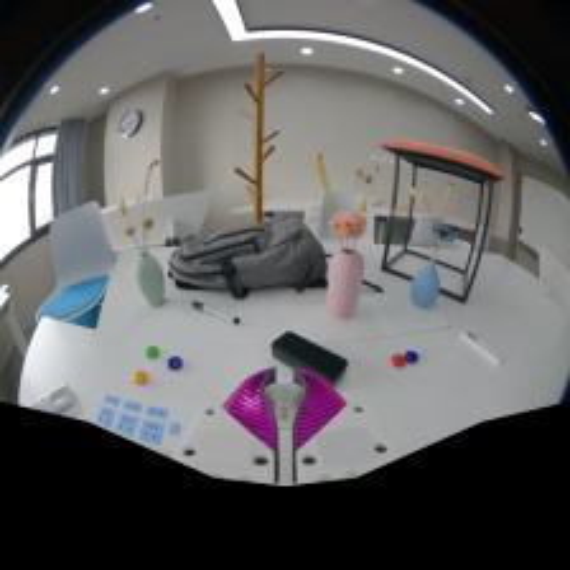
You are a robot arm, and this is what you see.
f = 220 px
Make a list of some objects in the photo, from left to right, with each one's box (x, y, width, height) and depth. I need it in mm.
- green vase: [137, 252, 28, 56], 493 mm
- small colored ball: [145, 346, 15, 13], 365 mm
- gray backpack: [168, 216, 160, 82], 578 mm
- small colored ball: [168, 356, 15, 13], 350 mm
- wooden coat rack: [234, 53, 48, 171], 788 mm
- blue and white chair: [318, 191, 56, 53], 1453 mm
- pink vase: [326, 249, 38, 69], 454 mm
- small colored ball: [392, 354, 15, 12], 361 mm
- blue and white chair: [407, 214, 33, 33], 2093 mm
- blue vase: [410, 260, 30, 48], 515 mm

